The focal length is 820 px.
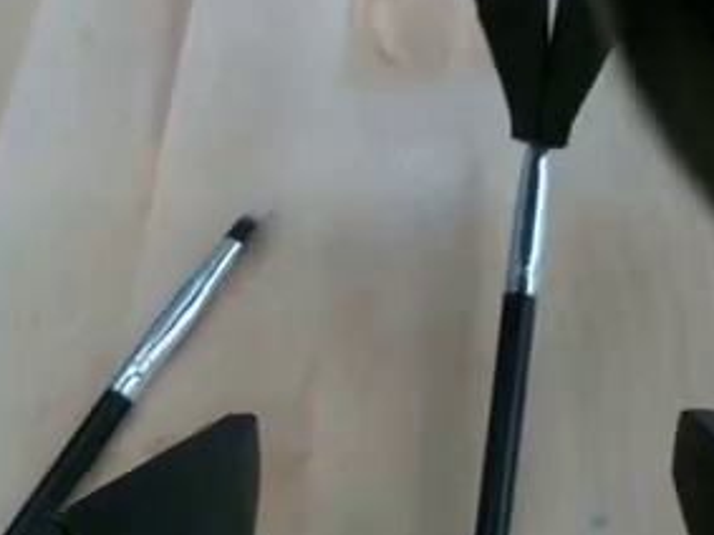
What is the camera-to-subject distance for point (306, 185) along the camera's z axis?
7.52 inches

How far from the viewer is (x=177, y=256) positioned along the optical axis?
18.8 centimetres

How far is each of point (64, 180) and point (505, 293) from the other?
112 millimetres

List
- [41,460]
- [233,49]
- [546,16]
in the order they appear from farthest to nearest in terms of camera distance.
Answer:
1. [233,49]
2. [41,460]
3. [546,16]

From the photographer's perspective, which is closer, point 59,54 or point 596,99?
point 596,99

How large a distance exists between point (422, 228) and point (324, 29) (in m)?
0.069

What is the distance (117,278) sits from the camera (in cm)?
18.8

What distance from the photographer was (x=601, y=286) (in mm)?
163

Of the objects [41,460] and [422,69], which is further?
[422,69]

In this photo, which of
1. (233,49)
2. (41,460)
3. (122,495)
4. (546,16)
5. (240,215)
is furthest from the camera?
(233,49)

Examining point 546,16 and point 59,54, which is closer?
point 546,16

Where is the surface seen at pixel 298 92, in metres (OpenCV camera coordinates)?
(-0.014, -0.043, 0.206)

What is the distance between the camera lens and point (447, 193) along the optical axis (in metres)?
0.182

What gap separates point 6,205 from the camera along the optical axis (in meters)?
0.205

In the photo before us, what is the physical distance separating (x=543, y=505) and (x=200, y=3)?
6.38 inches

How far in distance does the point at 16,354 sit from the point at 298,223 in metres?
0.068

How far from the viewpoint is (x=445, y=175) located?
0.185 m

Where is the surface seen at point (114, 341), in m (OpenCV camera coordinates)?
(-0.052, 0.016, 0.179)

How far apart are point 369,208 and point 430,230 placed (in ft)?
0.050

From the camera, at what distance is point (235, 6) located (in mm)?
227

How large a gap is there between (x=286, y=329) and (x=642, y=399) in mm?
73

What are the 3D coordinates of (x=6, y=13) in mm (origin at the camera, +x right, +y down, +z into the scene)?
(-99, -72, 243)

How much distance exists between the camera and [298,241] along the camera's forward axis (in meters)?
0.183
